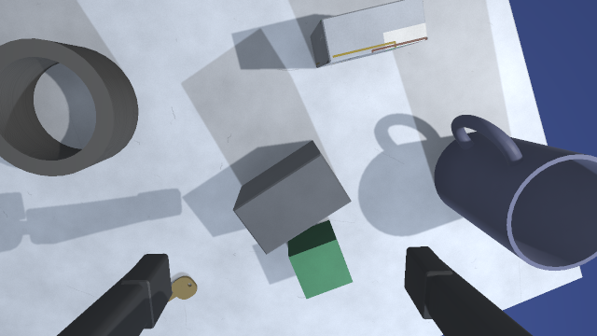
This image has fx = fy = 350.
For the jaws to reach the key, they need to travel 10.4cm to the left, 11.5cm down and 17.9cm forward.
To be level with the block seen at column 289, row 198, the gripper must still advance 11.6cm.
Relative to the end effector, the mug falls on the right.
Along the tool axis, the box seen at column 368, row 32 sits beyond the tool tip by 9.6cm.
Out of the block seen at column 318, row 260 and the roll of tape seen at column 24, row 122, the TCP is closer to the block.
